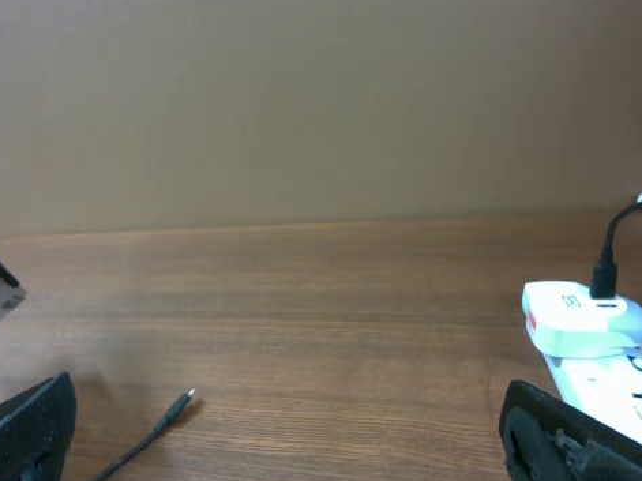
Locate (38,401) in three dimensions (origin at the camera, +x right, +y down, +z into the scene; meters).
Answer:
(-0.052, 0.030, 0.078)

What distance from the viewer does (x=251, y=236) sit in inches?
24.37

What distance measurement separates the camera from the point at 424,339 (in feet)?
1.28

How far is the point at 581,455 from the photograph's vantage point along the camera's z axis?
2.89 inches

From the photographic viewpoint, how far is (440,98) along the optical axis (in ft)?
1.80

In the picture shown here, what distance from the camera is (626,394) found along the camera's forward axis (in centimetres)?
29.0

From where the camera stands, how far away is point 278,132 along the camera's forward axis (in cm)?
58.8

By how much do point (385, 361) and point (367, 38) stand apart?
1.230 ft

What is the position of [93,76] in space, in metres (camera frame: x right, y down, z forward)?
(-0.311, -0.223, 0.578)

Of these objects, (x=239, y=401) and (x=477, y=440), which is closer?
(x=477, y=440)

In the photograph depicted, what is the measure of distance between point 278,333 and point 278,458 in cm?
13.6

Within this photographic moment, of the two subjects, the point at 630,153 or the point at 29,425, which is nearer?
the point at 29,425

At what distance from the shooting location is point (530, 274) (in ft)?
1.53

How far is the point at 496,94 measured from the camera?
54.1 centimetres

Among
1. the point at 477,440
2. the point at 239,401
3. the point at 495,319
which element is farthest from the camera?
the point at 495,319

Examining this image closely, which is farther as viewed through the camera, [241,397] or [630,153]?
[630,153]

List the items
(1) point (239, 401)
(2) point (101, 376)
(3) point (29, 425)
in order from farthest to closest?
(2) point (101, 376), (1) point (239, 401), (3) point (29, 425)

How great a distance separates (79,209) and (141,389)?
1.405 feet

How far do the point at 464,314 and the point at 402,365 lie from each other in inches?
3.57

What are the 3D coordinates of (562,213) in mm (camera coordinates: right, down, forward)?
(308, -35, 589)

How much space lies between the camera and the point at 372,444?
297mm

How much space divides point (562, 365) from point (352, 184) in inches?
14.02

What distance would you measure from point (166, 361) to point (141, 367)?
2.3 cm
